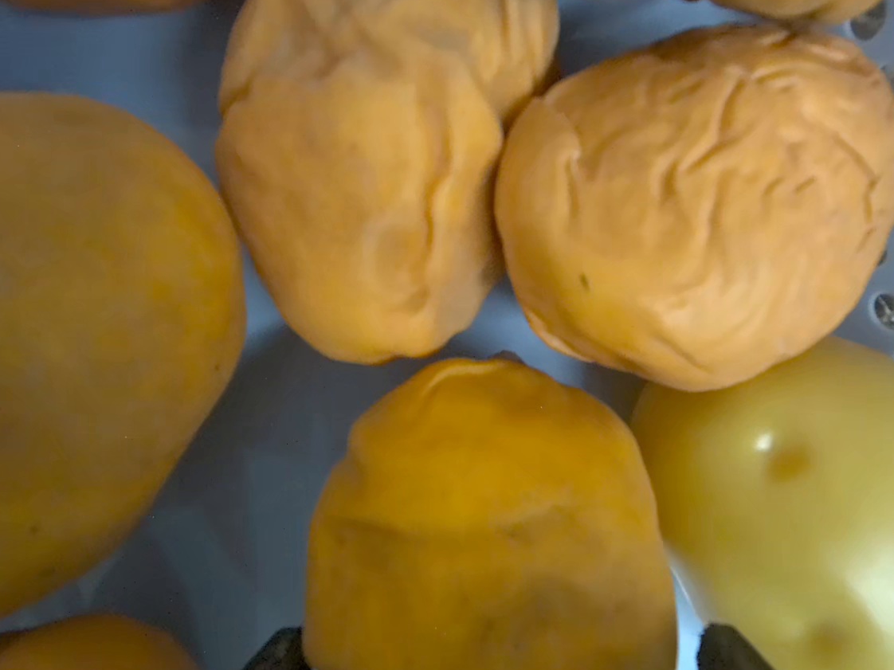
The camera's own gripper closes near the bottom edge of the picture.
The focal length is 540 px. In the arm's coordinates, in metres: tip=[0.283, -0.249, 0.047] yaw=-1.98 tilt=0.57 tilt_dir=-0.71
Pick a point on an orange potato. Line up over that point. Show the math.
Orange potato: at (492, 541)
Where the gripper would land: (504, 657)
Gap right in the image ≈ -0.005 m
Gap up in the image ≈ 0.025 m
Image right, in the arm's axes = (cos(yaw), sin(yaw)) = (cos(-1.98), sin(-1.98)) = (-0.398, -0.917)
Image up, in the arm's axes = (-sin(yaw), cos(yaw)) = (0.917, -0.398)
Move = gap right × image right + gap up × image up = -0.005 × (-0.398, -0.917) + 0.025 × (0.917, -0.398) = (0.025, -0.005) m
Goal = tip + move = (0.283, -0.249) + (0.025, -0.005) = (0.308, -0.254) m
Length of the move = √(0.025² + (-0.005)²) = 0.025 m
Lined up to begin with (within 0.02 m)? 0.025 ≥ 0.02, so no
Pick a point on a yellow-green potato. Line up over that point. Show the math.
Yellow-green potato: at (838, 557)
Where the gripper would land: (504, 657)
Gap right in the image ≈ 0.056 m
Gap up in the image ≈ 0.018 m
Image right, in the arm's axes = (cos(yaw), sin(yaw)) = (cos(-1.98), sin(-1.98)) = (-0.398, -0.917)
Image up, in the arm's axes = (-sin(yaw), cos(yaw)) = (0.917, -0.398)
Move = gap right × image right + gap up × image up = 0.056 × (-0.398, -0.917) + 0.018 × (0.917, -0.398) = (-0.006, -0.059) m
Goal = tip + move = (0.283, -0.249) + (-0.006, -0.059) = (0.277, -0.308) m
Length of the move = √((-0.006)² + (-0.059)²) = 0.059 m
Lined up to begin with (within 0.02 m)? 0.059 ≥ 0.02, so no
